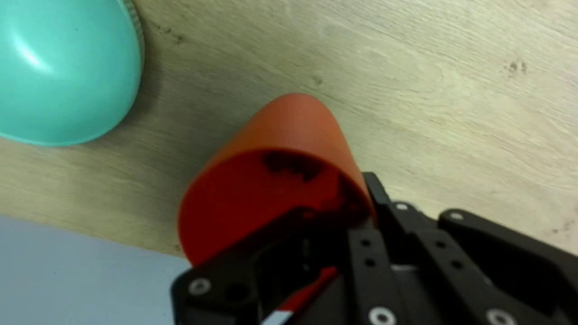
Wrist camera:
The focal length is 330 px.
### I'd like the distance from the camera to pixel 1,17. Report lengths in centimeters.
25.0 centimeters

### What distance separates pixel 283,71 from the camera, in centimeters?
29.3 centimeters

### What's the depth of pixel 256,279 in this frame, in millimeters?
93 millimeters

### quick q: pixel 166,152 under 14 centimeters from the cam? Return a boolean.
false

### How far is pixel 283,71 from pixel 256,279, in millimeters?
230 millimeters

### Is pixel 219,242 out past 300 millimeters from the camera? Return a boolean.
false

